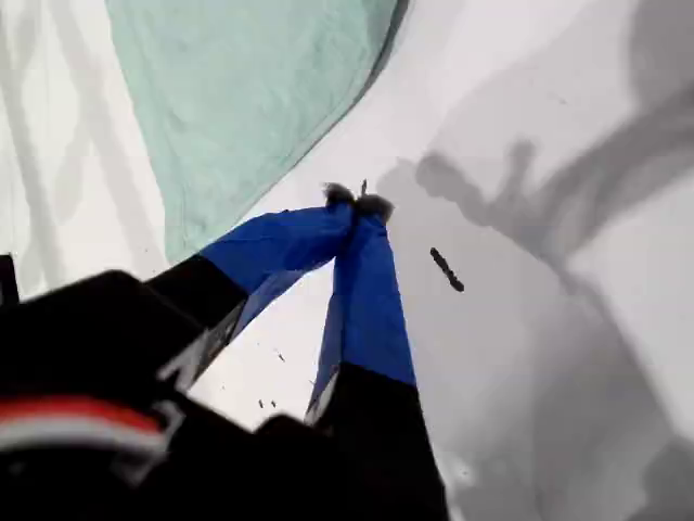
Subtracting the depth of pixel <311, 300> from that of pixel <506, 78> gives -73mm.
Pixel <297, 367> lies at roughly 257mm from the camera.
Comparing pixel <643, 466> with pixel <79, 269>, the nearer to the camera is pixel <643, 466>.
